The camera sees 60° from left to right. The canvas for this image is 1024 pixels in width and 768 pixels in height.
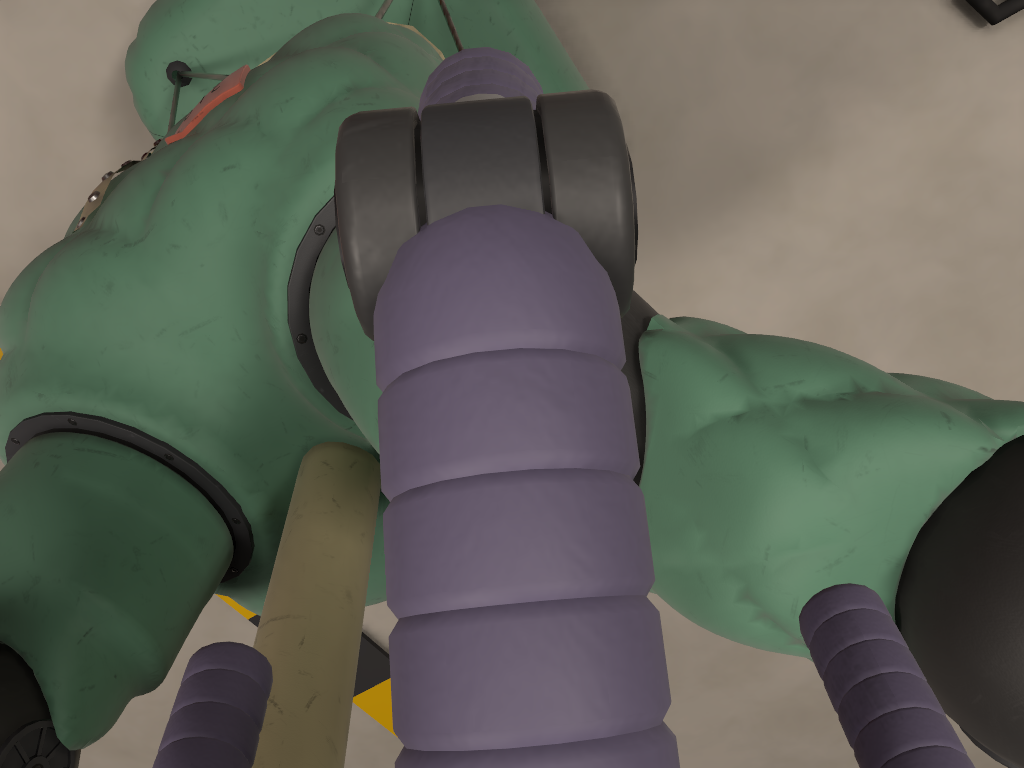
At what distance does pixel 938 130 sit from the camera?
123.6 cm

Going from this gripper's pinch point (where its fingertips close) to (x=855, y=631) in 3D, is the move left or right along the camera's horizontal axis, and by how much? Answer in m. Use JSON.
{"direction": "right", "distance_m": 0.051}

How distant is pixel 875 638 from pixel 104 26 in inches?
48.71

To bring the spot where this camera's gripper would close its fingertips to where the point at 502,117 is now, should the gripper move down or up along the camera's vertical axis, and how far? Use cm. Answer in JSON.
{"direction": "up", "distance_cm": 3.2}

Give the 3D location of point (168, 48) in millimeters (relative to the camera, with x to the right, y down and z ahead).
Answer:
(-368, -359, 951)

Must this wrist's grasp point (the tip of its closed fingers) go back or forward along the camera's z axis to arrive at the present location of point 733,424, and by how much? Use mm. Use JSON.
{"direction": "forward", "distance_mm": 140}

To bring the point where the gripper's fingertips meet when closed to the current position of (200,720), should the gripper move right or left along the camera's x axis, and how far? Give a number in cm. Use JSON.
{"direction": "left", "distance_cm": 4.7}

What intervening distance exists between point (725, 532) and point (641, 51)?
1017mm

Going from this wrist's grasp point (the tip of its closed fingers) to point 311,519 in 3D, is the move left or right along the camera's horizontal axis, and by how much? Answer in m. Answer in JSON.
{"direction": "left", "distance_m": 0.112}

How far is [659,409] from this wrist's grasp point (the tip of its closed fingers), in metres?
0.169

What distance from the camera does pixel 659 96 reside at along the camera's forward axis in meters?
1.194

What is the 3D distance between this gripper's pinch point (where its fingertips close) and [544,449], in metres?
0.091

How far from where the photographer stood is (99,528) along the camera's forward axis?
48.1 centimetres

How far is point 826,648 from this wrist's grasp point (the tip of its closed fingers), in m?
0.052

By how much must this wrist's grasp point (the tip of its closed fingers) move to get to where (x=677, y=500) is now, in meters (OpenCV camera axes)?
(0.052, 0.021, 0.156)

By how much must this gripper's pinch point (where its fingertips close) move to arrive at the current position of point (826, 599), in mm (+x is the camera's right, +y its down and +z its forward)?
(48, 17, 9)

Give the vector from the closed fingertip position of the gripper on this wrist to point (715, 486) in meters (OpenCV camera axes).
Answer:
(0.061, 0.014, 0.141)

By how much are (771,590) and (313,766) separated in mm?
214

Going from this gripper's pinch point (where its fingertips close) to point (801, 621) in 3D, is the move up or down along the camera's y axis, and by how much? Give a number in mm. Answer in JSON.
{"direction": "down", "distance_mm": 21}

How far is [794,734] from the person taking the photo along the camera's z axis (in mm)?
1957
